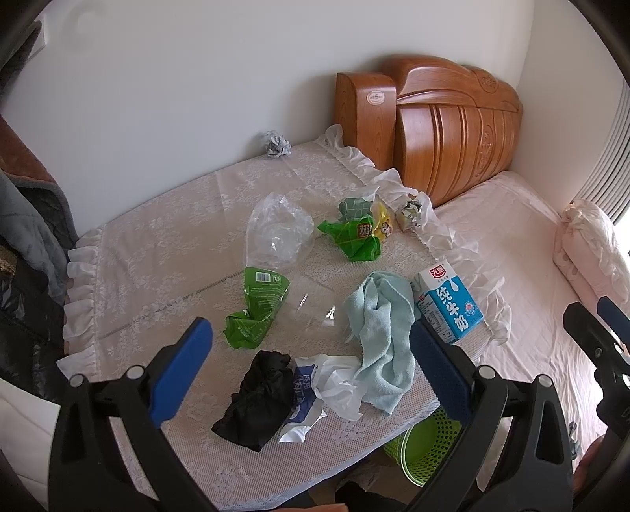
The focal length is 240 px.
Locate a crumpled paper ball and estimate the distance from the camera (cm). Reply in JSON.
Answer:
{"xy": [278, 143], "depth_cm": 50.7}

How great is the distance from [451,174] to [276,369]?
0.872m

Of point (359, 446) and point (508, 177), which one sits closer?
point (359, 446)

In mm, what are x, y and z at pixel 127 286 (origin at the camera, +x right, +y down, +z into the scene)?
(-314, 51, 328)

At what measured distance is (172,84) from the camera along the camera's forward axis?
325 mm

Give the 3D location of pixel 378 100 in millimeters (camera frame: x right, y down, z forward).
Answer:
(160, -366, 467)

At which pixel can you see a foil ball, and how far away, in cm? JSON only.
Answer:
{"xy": [410, 210], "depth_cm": 36.8}

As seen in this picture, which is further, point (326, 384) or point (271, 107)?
point (271, 107)

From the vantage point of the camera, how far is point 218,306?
0.318 m

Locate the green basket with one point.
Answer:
[421, 453]

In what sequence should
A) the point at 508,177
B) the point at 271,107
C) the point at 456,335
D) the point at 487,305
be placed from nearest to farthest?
the point at 456,335, the point at 487,305, the point at 271,107, the point at 508,177

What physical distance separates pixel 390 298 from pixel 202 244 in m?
0.305

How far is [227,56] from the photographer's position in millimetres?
337

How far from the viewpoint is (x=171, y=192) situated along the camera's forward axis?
464mm

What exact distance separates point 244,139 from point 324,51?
0.289 metres

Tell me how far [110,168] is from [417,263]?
629 mm

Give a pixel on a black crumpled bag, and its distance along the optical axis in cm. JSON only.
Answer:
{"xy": [256, 398], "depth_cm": 20.3}

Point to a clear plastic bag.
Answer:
(280,232)

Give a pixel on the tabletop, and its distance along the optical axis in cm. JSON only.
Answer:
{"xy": [165, 236], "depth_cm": 39.2}

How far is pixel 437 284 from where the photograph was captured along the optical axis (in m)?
0.284

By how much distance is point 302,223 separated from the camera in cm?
34.1

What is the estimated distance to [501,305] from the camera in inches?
12.06

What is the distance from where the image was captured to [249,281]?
302 millimetres
